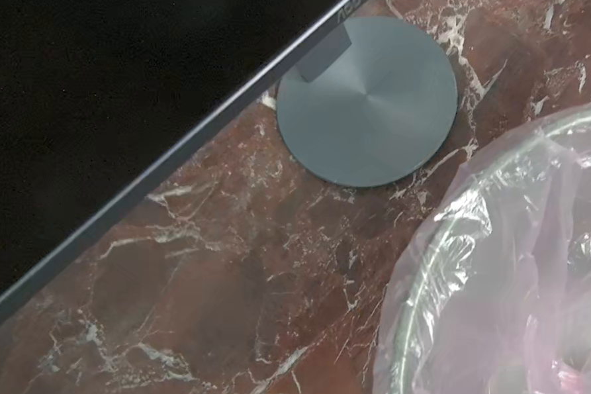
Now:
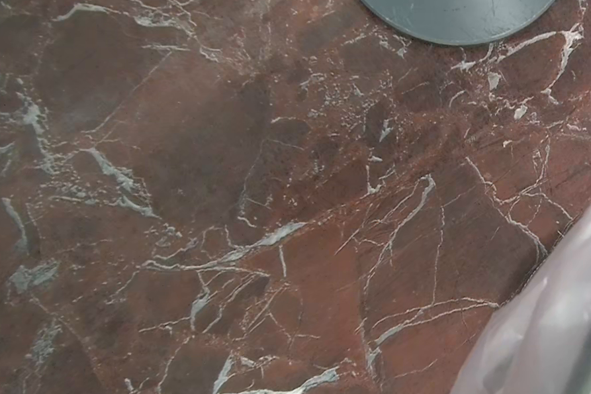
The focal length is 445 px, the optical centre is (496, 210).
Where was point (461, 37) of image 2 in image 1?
[391, 176]
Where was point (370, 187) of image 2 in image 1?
[350, 304]
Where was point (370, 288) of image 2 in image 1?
[366, 381]
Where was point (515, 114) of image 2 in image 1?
hidden
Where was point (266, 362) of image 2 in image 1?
out of view
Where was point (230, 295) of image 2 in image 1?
out of view
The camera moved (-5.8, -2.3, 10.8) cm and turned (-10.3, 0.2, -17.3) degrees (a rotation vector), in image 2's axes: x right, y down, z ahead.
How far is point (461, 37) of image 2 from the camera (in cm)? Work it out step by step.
Match in image 1: (391, 176)
Lens distortion: small, but non-square pixels can throw off triangulation
Depth by eye: about 34.3 cm
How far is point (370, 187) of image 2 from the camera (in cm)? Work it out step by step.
Match in image 1: (350, 304)
Lens distortion: small, but non-square pixels can throw off triangulation
Depth by eye: about 33.7 cm
